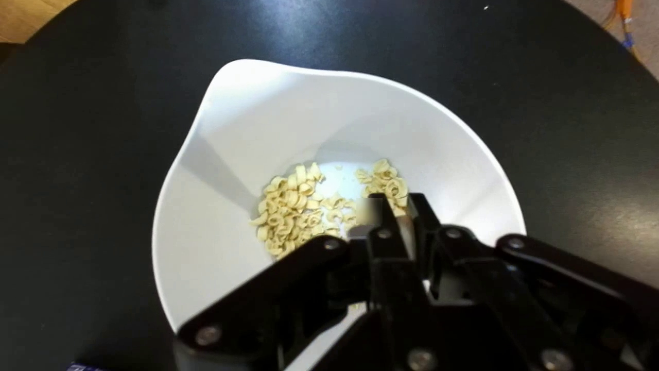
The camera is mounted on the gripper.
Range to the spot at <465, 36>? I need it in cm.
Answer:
42
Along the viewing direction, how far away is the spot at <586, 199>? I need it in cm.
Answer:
44
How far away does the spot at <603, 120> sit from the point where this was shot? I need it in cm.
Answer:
43
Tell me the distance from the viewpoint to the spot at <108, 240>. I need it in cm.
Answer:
46
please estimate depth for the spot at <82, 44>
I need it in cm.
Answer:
43
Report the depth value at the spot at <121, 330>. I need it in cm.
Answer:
48
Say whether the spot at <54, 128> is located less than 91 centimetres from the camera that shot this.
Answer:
Yes.
